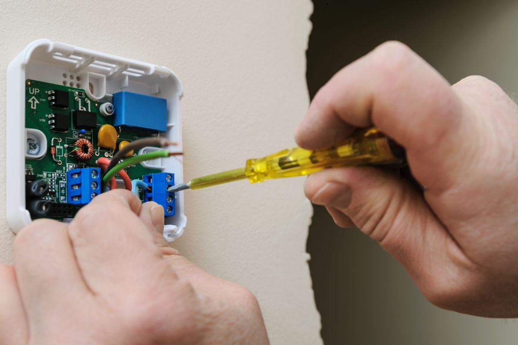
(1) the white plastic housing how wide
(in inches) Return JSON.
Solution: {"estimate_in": 3.5}
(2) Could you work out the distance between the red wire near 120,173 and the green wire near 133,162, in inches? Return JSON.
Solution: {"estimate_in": 1.8}
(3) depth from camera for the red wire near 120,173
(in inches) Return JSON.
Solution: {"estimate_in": 13.6}
